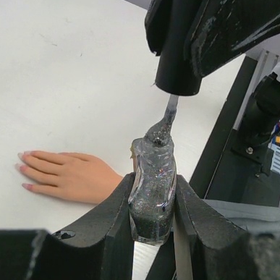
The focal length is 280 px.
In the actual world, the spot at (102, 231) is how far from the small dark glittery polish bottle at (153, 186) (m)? 0.039 m.
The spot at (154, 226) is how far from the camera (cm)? 10.5 cm.
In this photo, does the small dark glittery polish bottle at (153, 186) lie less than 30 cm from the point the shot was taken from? Yes.
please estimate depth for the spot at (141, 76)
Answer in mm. 653 mm.
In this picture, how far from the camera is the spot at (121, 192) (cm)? 11.7 cm.
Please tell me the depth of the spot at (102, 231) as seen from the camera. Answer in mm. 78 mm.
